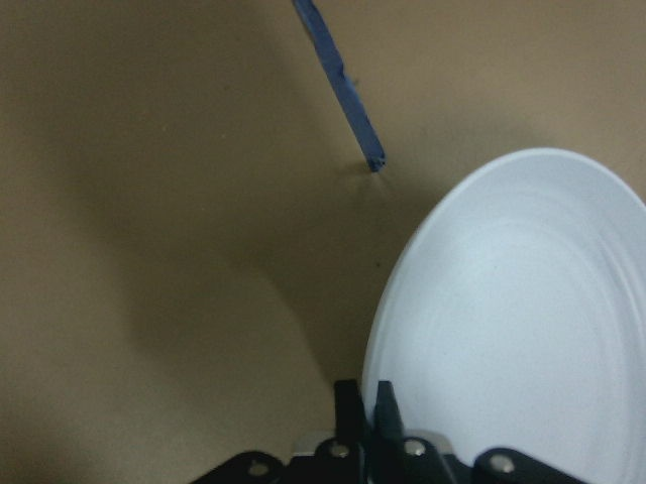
What distance is the point at <284, 350> from the camera at? Answer in centimetres. Looks like 19.7 cm.
Give an estimate of the distance between the point at <166, 412> and the point at <421, 78>. Answer in centimetres. Estimated: 18.1 cm.
How far is the point at <189, 445> beyond the point at <395, 412> as seen from the camera? Answer in centimetres. About 4.8 cm.
how far away is the point at <166, 412> from the camera in this shot
Answer in centimetres. About 17.9 cm.
Which sits in front relative to the camera, the point at <162, 406> or the point at <421, 78>? The point at <162, 406> sits closer.
